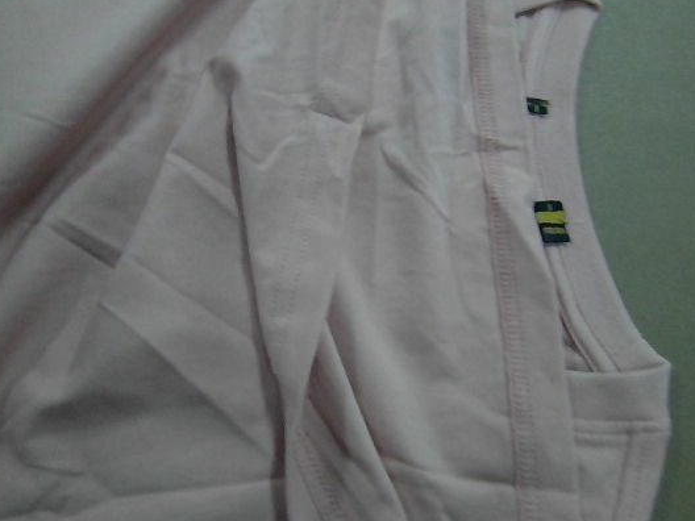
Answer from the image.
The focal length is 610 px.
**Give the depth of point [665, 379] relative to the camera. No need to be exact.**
0.21 m

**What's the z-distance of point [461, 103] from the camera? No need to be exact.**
0.24 m

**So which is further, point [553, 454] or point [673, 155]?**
point [673, 155]

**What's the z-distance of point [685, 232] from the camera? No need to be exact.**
0.23 m

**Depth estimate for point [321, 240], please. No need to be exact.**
0.22 m

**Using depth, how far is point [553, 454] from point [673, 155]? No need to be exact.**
0.13 m

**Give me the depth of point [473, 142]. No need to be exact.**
0.24 m

